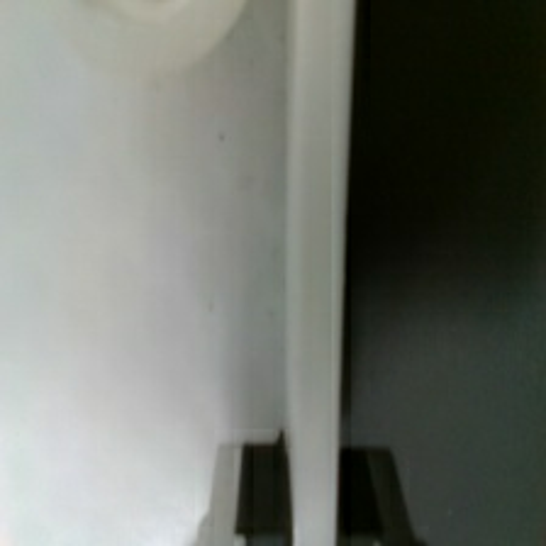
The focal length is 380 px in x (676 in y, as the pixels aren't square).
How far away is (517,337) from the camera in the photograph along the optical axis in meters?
0.106

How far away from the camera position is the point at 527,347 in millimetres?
106
